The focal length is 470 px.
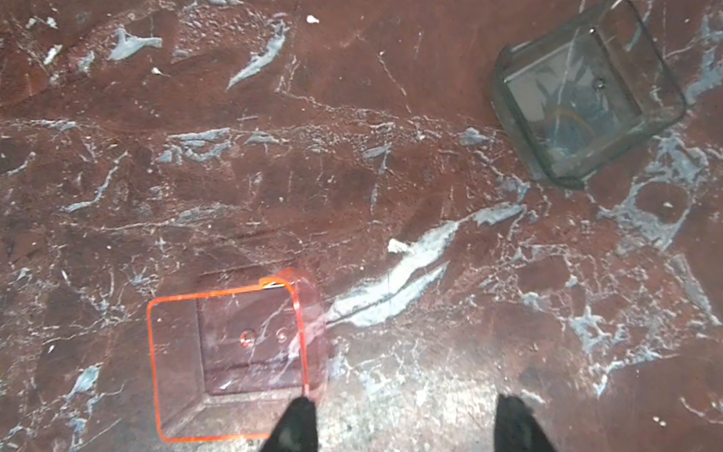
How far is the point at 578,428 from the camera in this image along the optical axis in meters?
0.199

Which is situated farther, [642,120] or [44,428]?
[44,428]

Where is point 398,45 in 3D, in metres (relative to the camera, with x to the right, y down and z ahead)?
(0.017, -0.075, 0.197)

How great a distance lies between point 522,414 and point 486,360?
0.119 metres

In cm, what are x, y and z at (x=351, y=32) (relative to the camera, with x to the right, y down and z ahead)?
(-0.4, -8.0, 20.0)

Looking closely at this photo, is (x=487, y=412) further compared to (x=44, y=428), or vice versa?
(x=44, y=428)

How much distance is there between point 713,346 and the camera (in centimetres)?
18.7

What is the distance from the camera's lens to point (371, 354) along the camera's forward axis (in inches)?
8.30

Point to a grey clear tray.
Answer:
(589, 91)

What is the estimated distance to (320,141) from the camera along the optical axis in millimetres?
206

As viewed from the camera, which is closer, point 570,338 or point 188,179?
point 570,338

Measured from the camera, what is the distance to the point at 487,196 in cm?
19.7

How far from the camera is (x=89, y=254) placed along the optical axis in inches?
8.99

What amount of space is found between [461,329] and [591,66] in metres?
0.118

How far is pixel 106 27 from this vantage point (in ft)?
0.715

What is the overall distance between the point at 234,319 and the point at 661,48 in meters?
0.214

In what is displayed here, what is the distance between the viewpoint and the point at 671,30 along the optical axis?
0.178 metres

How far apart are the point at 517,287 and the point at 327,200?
0.291ft
